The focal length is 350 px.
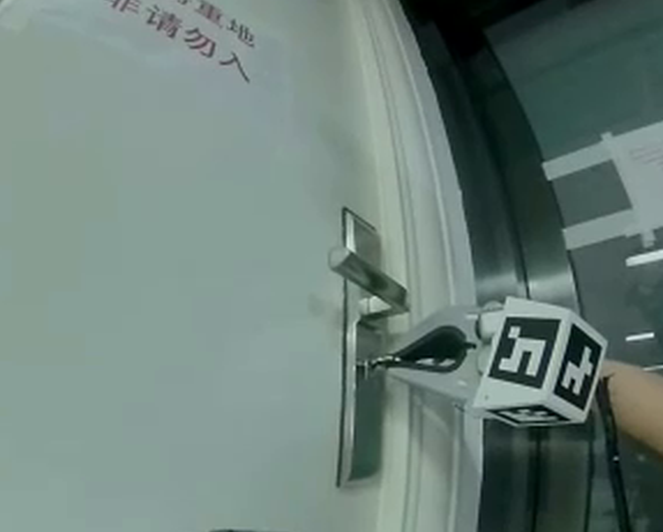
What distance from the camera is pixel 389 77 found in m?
0.713

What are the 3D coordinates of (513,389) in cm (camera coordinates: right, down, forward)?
(14.2, 8.5, 25.1)

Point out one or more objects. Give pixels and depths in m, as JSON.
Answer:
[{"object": "plate", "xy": [359, 417], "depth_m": 0.363}]

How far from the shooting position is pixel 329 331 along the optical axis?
1.226 ft

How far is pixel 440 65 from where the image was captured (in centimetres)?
105.4

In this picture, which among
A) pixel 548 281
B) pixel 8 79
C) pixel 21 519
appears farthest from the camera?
pixel 548 281

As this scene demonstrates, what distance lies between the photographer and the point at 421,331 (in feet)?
1.199

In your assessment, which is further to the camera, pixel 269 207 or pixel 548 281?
pixel 548 281

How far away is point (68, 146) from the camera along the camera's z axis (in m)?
0.218

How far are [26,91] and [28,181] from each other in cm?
8.7

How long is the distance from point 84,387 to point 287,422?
18.2 centimetres

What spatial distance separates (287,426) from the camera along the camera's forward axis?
291mm

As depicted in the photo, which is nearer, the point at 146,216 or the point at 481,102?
the point at 146,216

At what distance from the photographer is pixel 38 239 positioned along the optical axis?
7.17 inches

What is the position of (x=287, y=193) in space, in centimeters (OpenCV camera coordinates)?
(-4.6, -8.1, 39.3)

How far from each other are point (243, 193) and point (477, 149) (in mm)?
725

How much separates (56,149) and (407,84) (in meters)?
0.701

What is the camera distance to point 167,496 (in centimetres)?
18.8
